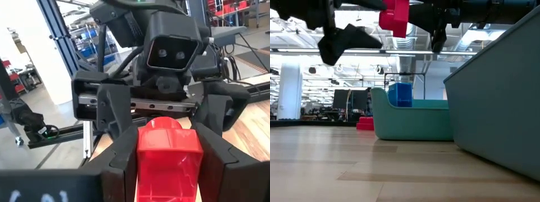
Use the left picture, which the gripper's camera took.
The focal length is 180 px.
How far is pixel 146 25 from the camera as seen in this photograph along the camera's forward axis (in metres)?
0.207

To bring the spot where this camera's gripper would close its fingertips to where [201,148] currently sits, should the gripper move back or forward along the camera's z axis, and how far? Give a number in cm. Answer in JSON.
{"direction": "back", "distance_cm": 2.9}

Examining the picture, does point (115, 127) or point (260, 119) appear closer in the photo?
point (115, 127)

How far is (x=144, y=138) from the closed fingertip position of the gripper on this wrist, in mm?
27

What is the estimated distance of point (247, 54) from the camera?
367.5 centimetres

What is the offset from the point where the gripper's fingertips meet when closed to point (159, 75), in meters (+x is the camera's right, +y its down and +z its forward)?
(0.009, -0.045, 0.079)

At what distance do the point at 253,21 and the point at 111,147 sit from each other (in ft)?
19.543

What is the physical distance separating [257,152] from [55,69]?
4.123 meters

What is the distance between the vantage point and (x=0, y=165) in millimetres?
2410

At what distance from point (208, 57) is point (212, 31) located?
0.652 metres

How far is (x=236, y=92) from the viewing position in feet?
0.594

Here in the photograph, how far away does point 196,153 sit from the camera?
3.12 inches

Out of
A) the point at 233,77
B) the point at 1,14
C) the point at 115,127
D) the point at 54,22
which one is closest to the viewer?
the point at 115,127

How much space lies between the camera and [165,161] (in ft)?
0.261

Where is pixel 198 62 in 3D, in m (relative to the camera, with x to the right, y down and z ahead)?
(0.164, -0.098, 0.455)

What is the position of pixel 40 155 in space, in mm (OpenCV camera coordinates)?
(-1214, 697, 2361)

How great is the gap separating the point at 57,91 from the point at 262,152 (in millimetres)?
4205

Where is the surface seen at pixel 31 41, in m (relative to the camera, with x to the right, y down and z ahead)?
(-2.078, -1.201, 3.708)

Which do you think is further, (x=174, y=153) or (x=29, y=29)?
(x=29, y=29)

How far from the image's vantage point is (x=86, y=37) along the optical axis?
193.29 inches

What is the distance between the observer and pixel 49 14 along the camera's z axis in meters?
0.467

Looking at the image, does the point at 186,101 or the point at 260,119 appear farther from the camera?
the point at 260,119

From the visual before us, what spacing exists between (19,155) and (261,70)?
374.1 cm

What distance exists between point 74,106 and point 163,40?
0.349 ft

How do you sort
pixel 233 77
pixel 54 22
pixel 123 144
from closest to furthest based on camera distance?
pixel 123 144 → pixel 54 22 → pixel 233 77

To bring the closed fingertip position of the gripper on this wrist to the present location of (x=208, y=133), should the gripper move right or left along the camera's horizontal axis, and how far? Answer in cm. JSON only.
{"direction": "right", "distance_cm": 2.0}

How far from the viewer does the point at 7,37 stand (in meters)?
4.179
